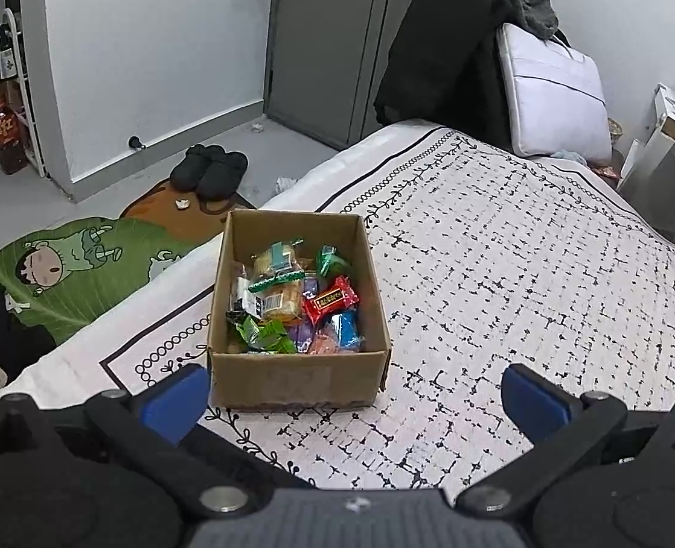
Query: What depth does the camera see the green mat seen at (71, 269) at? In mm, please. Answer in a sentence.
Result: Its depth is about 1075 mm.
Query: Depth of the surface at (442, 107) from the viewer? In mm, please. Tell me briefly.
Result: 860 mm or so.
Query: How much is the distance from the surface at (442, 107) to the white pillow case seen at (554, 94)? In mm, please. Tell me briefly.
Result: About 247 mm, straight-line.
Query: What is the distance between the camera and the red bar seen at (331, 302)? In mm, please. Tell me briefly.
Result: 467 mm from the camera.
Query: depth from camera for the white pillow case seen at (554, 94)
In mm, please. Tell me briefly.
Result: 809 mm, roughly.
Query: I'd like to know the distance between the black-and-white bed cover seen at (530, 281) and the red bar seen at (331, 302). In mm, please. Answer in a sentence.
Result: It comes to 296 mm.
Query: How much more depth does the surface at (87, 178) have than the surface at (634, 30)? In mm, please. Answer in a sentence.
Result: The gap is 420 mm.
